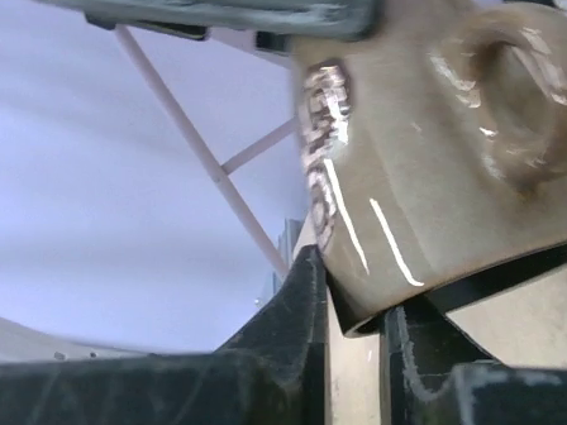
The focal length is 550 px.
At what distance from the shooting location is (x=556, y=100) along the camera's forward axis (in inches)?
3.27

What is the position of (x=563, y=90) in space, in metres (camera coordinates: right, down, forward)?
(0.045, -0.019, 0.082)

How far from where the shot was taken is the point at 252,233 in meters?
0.50

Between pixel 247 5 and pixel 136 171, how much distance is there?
1.948 feet

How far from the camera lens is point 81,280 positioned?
31.11 inches

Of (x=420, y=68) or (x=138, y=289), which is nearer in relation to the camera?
(x=420, y=68)

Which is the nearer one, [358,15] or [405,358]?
[405,358]

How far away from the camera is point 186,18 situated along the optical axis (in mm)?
128

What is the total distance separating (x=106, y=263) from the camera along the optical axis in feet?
2.54

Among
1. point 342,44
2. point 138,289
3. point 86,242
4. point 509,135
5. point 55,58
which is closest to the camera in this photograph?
point 509,135

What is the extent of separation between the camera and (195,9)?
0.413ft

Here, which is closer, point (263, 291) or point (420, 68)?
point (420, 68)

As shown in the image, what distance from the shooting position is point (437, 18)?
4.43 inches

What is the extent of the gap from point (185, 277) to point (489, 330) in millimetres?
603

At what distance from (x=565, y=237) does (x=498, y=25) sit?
0.04 m

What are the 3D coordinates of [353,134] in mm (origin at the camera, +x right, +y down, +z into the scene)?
(14, -16, 109)

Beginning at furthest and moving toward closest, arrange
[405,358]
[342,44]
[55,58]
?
[55,58]
[342,44]
[405,358]

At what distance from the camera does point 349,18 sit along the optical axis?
112mm

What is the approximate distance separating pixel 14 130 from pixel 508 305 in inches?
23.66

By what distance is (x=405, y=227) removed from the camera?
0.10 metres

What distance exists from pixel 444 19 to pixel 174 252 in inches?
26.93

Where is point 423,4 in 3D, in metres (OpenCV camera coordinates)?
(0.030, -0.045, 0.115)

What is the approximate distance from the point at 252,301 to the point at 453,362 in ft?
2.49
